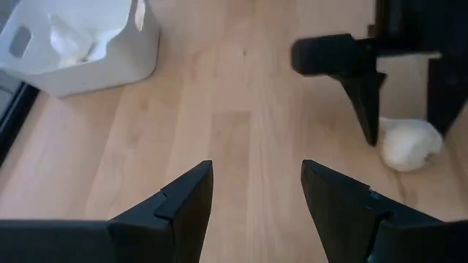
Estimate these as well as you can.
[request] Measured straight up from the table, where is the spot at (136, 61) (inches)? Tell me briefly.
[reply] It's 1.4 in up.
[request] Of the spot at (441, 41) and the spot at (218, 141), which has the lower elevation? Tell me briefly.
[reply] It's the spot at (218, 141).
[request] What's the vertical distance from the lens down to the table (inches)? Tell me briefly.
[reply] The camera is at 9.4 in.
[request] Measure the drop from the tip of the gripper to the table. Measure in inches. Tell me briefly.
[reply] The drop is 5.2 in.
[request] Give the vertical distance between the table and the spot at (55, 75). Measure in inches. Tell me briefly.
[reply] It's 1.8 in up.
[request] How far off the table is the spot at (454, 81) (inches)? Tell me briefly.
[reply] Its height is 2.3 in.
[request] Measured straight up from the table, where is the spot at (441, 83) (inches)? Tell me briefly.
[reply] Its height is 2.0 in.
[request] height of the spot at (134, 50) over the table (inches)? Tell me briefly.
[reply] It's 1.9 in up.
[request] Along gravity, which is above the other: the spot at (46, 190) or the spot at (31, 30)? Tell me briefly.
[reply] It's the spot at (31, 30).
